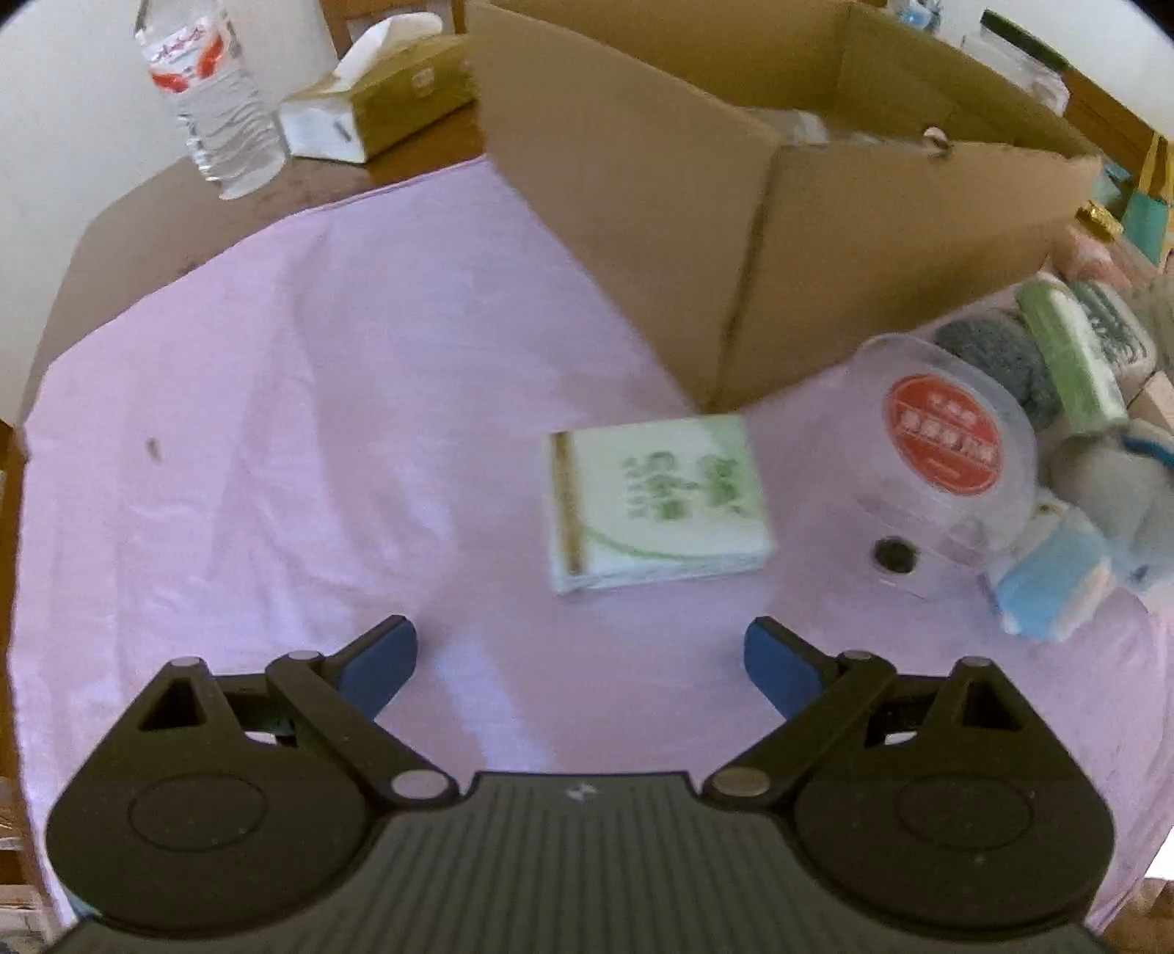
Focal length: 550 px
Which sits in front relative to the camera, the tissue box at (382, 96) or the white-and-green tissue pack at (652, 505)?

The white-and-green tissue pack is closer.

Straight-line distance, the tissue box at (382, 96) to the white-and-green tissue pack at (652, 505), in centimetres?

Close to 32.4 cm.

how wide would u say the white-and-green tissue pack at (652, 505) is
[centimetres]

Approximately 6.2 cm.

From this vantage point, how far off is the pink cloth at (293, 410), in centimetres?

Its depth is about 19.3 cm.

